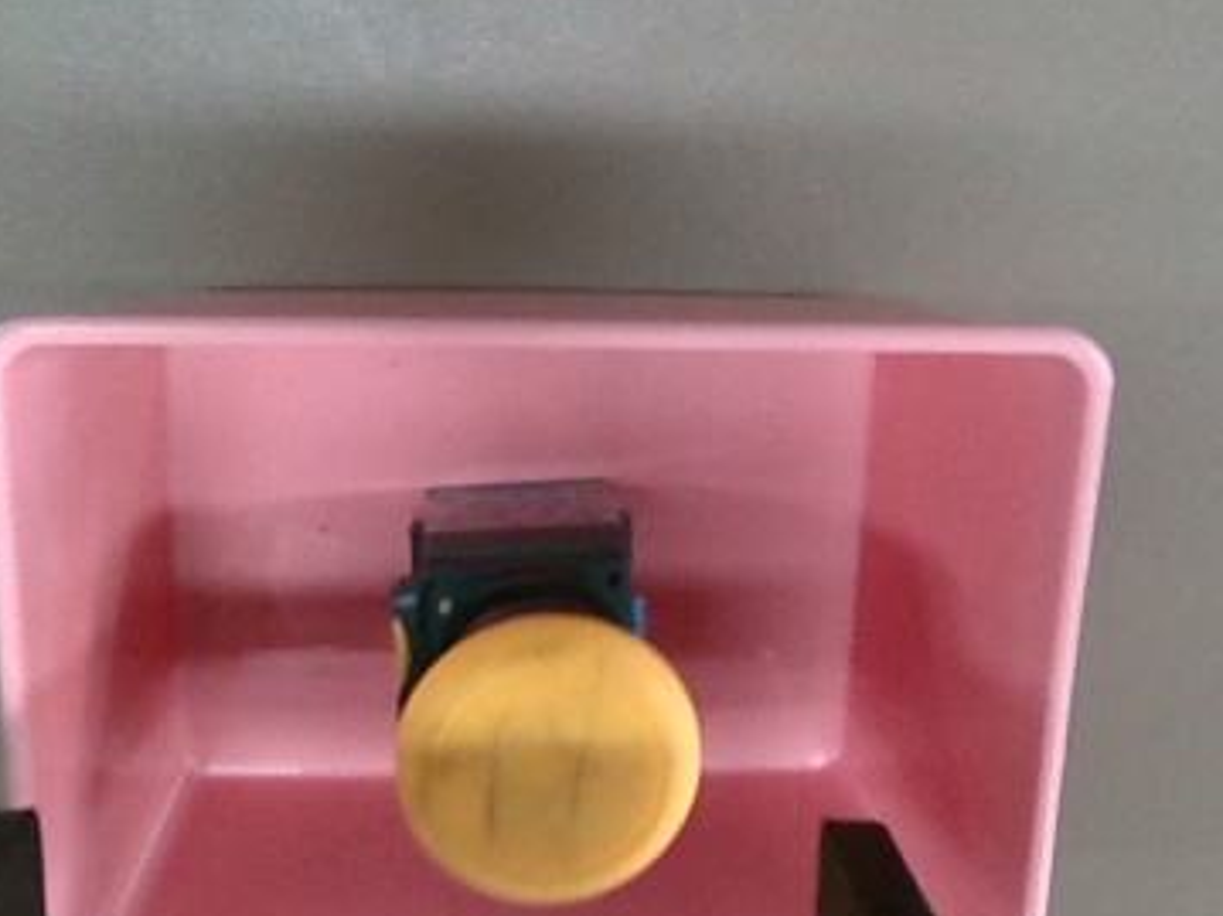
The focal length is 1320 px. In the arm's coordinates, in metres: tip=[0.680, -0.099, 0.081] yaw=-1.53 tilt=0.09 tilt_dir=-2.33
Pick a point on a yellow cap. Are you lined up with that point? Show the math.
Yellow cap: at (546, 733)
Going straight down, the gripper lands at: (442, 844)
Offset right in the image: about 0.013 m
Offset up in the image: about 0.014 m
Image right, in the arm's axes = (cos(yaw), sin(yaw)) = (cos(-1.53), sin(-1.53)) = (0.041, -0.999)
Image up, in the arm's axes = (-sin(yaw), cos(yaw)) = (0.999, 0.041)
Move = offset right * image right + offset up * image up = 0.013 * (0.041, -0.999) + 0.014 * (0.999, 0.041) = (0.015, -0.012) m
New position = tip + move = (0.680, -0.099) + (0.015, -0.012) = (0.695, -0.111) m
Length of the move = sqrt(0.015^2 + (-0.012)^2) = 0.019 m
Lined up (within 0.02 m)? 0.019 < 0.02, so yes
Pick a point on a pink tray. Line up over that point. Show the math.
Pink tray: at (867, 495)
Going straight down, the gripper lands at: (442, 844)
Offset right in the image: about 0.079 m
Offset up in the image: about 0.022 m
Image right, in the arm's axes = (cos(yaw), sin(yaw)) = (cos(-1.53), sin(-1.53)) = (0.041, -0.999)
Image up, in the arm's axes = (-sin(yaw), cos(yaw)) = (0.999, 0.041)
Move = offset right * image right + offset up * image up = 0.079 * (0.041, -0.999) + 0.022 * (0.999, 0.041) = (0.025, -0.078) m
New position = tip + move = (0.680, -0.099) + (0.025, -0.078) = (0.705, -0.177) m
Length of the move = sqrt(0.025^2 + (-0.078)^2) = 0.082 m
Lined up to begin with (within 0.02 m)? 0.082 >= 0.02, so no
